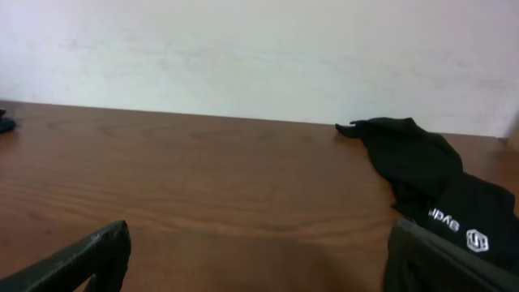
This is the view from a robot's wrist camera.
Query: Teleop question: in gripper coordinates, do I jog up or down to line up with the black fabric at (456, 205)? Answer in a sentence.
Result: It's down in the gripper's frame.
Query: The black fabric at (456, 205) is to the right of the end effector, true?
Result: Yes
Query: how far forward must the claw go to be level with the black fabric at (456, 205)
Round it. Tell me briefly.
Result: Approx. 18 cm.
